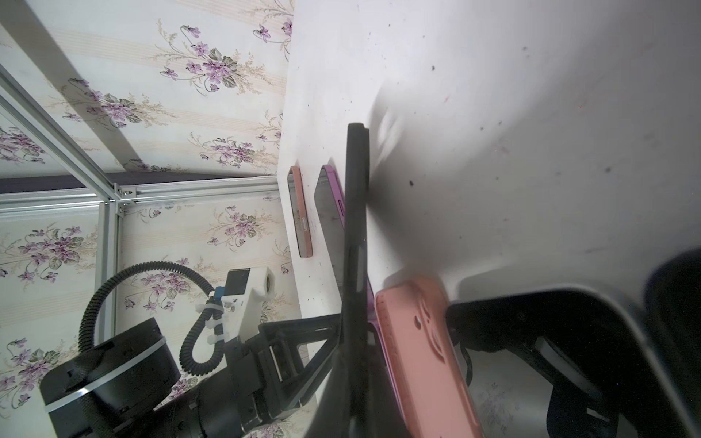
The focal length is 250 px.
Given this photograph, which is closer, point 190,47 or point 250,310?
point 250,310

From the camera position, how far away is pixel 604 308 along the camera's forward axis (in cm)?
6.4

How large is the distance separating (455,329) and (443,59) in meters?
0.116

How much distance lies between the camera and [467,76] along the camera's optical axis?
0.103m

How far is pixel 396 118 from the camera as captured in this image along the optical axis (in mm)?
152

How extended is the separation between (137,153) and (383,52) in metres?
0.686

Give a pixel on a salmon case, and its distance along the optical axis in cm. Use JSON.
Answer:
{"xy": [299, 212], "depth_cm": 41.0}

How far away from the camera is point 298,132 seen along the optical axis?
0.400 metres

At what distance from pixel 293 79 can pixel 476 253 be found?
38.0 cm

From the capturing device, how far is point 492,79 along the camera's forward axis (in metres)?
0.093

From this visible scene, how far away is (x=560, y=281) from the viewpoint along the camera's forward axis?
81 mm

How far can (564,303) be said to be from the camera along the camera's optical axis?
0.072 metres

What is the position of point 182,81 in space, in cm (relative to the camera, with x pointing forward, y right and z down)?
(44.2, -31.2, -22.9)

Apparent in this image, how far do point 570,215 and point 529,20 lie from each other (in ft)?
0.199

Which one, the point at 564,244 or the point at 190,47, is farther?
the point at 190,47

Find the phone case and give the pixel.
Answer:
(353, 212)

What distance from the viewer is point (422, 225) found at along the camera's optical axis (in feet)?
0.467

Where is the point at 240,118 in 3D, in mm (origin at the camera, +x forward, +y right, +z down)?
(530, -248, -199)
